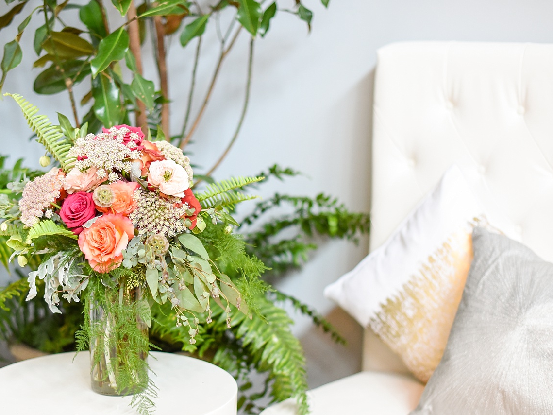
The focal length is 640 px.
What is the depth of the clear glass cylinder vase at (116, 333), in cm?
113.5
